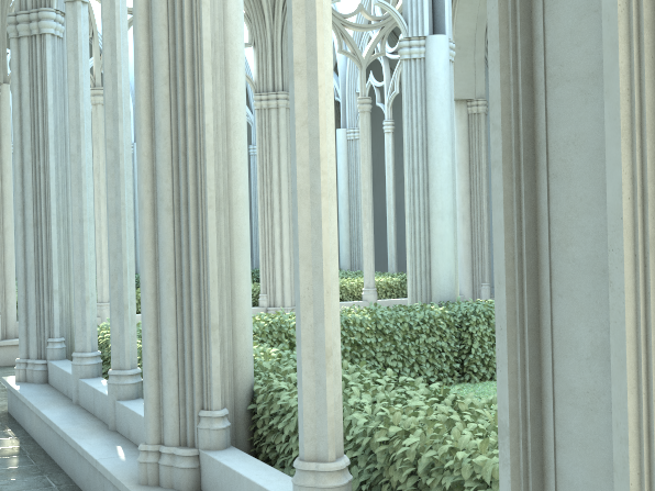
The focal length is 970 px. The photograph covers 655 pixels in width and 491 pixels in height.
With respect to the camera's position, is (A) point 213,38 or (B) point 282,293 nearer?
(A) point 213,38

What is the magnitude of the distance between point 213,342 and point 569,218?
3.34m

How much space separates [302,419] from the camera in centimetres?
418

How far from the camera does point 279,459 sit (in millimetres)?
5442

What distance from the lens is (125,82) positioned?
23.5 ft

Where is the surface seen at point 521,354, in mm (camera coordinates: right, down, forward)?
(481, 271, 2455)

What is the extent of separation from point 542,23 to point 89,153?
6460 millimetres

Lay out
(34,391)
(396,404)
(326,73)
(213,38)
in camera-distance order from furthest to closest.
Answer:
1. (34,391)
2. (213,38)
3. (396,404)
4. (326,73)

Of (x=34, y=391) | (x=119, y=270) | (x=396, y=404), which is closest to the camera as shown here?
(x=396, y=404)

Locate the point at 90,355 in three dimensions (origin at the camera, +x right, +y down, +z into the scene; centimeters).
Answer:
(-203, 94, 825)

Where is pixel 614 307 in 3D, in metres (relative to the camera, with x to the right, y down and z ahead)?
(0.61, 0.13, 2.11)

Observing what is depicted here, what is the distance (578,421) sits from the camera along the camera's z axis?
7.71 ft

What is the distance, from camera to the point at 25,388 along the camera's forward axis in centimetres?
925

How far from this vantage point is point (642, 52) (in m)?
2.07

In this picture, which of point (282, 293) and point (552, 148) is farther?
point (282, 293)

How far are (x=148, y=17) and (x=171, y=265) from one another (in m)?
1.43

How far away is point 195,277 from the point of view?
543cm

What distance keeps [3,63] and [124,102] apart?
25.4 feet

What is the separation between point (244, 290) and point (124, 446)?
1.66 metres

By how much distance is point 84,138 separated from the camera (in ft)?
27.1

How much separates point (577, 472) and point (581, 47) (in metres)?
1.00

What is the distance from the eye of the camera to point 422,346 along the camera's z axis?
414 inches

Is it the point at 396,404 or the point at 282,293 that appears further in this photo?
the point at 282,293
